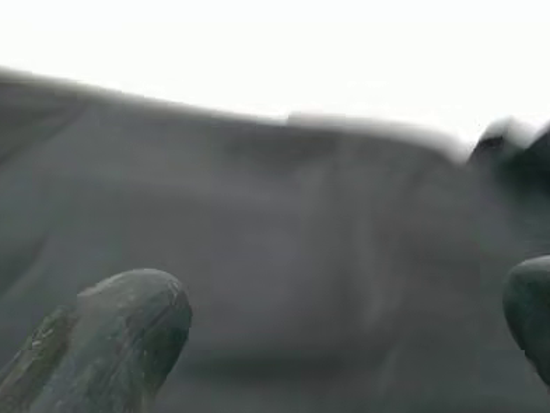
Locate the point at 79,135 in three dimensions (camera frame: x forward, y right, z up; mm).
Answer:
(410, -138, 50)

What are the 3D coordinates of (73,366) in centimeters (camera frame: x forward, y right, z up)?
(6.6, -2.3, -1.8)

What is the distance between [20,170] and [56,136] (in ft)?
0.245

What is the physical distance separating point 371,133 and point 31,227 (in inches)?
14.23

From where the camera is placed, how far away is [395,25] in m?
0.552

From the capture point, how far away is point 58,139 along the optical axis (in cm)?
39.3

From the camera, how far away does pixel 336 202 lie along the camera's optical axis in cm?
35.9

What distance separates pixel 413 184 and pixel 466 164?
10.1 cm

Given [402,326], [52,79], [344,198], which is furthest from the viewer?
[52,79]

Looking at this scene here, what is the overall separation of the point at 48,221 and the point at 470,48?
1.445 feet

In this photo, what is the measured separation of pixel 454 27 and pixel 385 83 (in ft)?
0.273

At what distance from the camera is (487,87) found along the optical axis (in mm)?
558

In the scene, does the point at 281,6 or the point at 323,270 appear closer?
the point at 323,270

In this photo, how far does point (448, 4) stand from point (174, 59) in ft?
0.891

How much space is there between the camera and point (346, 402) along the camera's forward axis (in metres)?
0.177

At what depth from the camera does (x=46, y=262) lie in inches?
9.22

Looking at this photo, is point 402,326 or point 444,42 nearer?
point 402,326

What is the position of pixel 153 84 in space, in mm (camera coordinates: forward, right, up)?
(543, -114, 114)

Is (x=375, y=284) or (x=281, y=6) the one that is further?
(x=281, y=6)

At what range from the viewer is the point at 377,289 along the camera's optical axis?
255 millimetres

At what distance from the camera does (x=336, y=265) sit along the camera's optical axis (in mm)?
273

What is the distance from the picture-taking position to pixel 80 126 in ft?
1.408

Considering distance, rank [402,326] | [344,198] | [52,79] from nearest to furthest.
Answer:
[402,326] → [344,198] → [52,79]
